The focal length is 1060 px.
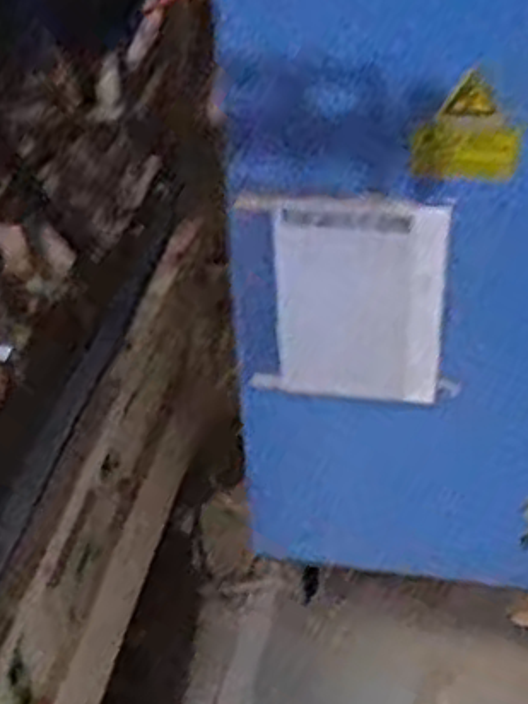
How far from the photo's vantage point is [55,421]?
4.409 ft

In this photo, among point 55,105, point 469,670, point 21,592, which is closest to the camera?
point 21,592

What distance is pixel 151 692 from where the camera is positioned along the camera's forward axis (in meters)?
1.593

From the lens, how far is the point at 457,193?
123.3cm

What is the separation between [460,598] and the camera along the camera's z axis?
1737mm

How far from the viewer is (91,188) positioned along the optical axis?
4.681 feet

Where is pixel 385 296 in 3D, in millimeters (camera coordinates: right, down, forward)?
(152, -68, 1341)

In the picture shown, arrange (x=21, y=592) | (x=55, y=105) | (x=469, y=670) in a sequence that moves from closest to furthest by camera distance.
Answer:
(x=21, y=592), (x=55, y=105), (x=469, y=670)

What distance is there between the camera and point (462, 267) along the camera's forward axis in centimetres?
130.2

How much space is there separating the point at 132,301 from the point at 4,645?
524 millimetres

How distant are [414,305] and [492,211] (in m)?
0.157

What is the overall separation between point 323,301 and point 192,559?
722mm

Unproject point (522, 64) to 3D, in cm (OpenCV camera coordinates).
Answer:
(28.5, -31.4, 121.9)

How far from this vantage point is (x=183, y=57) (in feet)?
5.952

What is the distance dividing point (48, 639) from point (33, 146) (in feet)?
2.001

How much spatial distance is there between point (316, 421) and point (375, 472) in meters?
0.135

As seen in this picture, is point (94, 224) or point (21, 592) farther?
point (94, 224)

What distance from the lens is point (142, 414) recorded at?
1493mm

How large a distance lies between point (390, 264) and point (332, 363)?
7.76 inches

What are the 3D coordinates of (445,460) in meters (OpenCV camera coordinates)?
(0.264, 0.158, 1.533)

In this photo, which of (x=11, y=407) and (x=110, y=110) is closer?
(x=11, y=407)

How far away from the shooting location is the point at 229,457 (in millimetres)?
1936

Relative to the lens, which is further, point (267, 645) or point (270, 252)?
point (267, 645)
